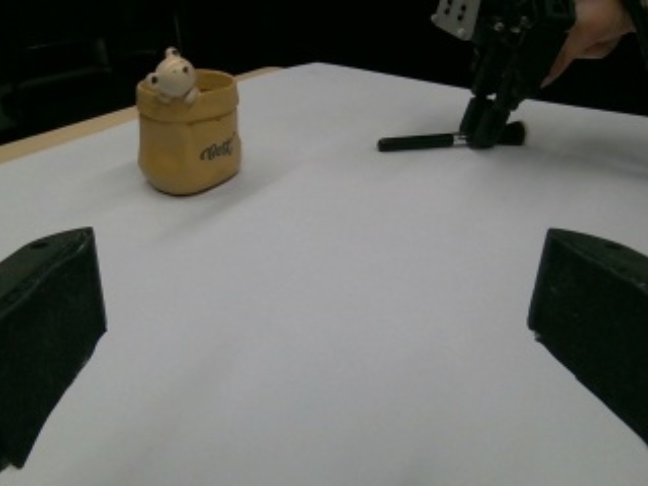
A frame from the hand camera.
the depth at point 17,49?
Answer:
From the lens, point 17,49 is about 1.004 m away.
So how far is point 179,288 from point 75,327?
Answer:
Point 179,288 and point 75,327 are 0.173 m apart.
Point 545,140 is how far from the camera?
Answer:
Point 545,140 lies at roughly 0.472 m from the camera.
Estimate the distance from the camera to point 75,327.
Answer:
Point 75,327 lies at roughly 0.079 m from the camera.
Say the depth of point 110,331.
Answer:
The image puts point 110,331 at a depth of 0.217 m.
